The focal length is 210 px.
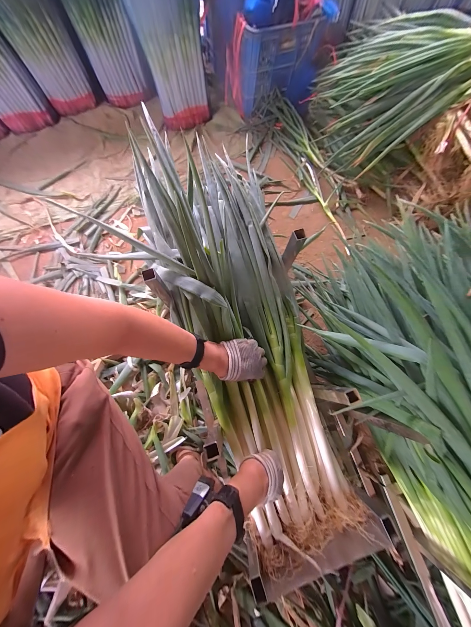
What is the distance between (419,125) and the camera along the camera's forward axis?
0.766 metres

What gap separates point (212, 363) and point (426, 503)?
53.2 centimetres

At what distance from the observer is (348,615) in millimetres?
494

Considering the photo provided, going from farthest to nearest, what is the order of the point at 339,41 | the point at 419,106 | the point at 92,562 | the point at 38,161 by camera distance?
1. the point at 38,161
2. the point at 339,41
3. the point at 419,106
4. the point at 92,562

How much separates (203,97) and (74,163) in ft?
2.417

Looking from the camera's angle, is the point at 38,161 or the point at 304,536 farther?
the point at 38,161

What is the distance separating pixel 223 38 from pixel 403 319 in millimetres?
1618

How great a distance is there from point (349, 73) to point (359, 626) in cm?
177.5

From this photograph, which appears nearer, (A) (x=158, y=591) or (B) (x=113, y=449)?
(A) (x=158, y=591)

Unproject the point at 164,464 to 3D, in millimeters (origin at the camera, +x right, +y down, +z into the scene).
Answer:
(-202, 431, 586)

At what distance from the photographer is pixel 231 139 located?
3.673 feet

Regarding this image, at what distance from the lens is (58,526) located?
26.7cm

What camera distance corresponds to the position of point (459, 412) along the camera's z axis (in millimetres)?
308

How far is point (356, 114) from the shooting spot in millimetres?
865

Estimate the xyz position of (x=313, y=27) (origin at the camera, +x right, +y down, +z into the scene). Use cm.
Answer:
(32.6, -120.2, 86.6)

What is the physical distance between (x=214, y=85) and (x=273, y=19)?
0.510 meters

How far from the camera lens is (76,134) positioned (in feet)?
3.680

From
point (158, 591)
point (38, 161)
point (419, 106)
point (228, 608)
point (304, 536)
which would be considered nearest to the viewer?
point (158, 591)

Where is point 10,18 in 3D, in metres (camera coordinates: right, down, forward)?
(-0.840, -1.103, 0.770)

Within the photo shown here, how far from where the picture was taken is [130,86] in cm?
106.5

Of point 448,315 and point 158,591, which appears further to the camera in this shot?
point 448,315

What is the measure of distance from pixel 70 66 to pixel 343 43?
4.105 feet

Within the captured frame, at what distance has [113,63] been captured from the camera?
98.8 cm
